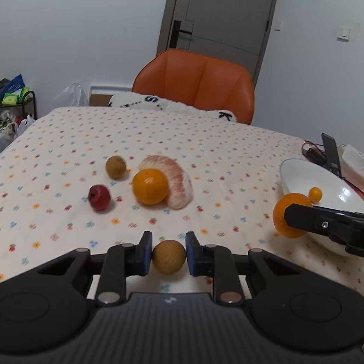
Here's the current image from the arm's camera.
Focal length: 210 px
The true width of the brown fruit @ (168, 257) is 0.9 inches.
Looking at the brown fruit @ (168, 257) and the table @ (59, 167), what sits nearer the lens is the brown fruit.
